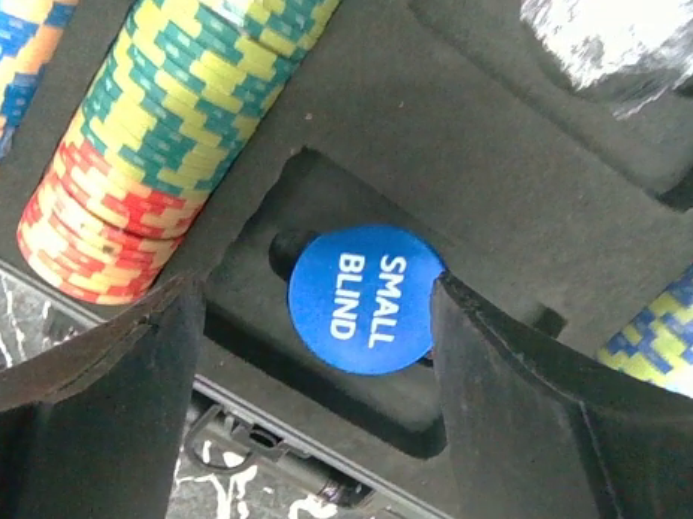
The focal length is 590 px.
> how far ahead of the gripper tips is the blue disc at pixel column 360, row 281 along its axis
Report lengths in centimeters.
About 1.6cm.
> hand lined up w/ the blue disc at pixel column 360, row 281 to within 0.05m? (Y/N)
Y
